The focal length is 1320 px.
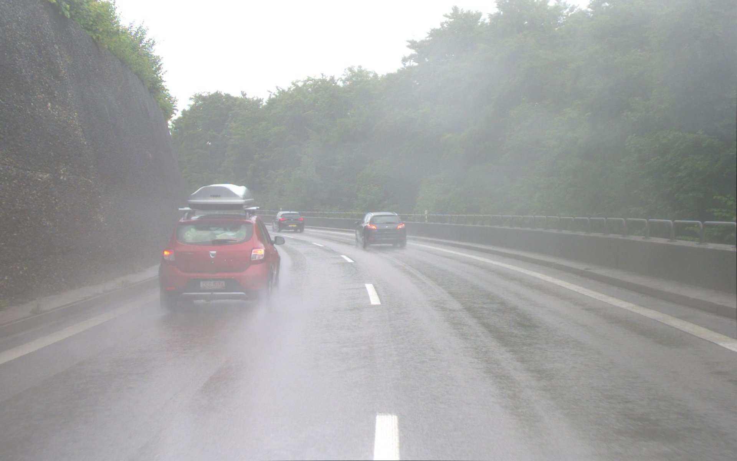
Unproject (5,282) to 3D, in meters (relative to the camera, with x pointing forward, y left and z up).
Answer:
(18.91, 5.18, -0.80)

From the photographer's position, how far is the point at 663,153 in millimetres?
43854

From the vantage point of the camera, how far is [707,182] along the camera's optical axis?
128ft

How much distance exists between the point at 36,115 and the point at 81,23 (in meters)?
8.63

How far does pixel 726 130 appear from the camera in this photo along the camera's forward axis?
1539 inches

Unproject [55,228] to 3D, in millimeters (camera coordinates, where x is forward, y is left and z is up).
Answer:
(22813, 5388, -43)

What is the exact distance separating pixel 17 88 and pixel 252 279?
7.13 metres

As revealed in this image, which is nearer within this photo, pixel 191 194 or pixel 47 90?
pixel 191 194

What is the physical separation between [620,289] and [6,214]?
11384mm

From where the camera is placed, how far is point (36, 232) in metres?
21.5

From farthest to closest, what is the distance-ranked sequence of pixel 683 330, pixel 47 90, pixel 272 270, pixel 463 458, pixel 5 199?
pixel 47 90 → pixel 5 199 → pixel 272 270 → pixel 683 330 → pixel 463 458

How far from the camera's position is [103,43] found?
35.1 m

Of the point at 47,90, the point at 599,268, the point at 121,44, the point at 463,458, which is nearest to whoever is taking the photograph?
the point at 463,458

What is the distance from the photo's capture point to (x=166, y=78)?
52240 millimetres

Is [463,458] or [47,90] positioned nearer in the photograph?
[463,458]

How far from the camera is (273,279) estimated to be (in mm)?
18824

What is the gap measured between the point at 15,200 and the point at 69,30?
33.9 ft

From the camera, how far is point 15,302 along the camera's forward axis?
18.7 meters

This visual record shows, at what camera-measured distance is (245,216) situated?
19.4m

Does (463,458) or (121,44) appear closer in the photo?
(463,458)

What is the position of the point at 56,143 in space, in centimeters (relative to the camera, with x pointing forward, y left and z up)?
(2481, 585, 154)

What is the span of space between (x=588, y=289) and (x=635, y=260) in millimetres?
3767

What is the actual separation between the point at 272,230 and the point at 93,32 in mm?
15633
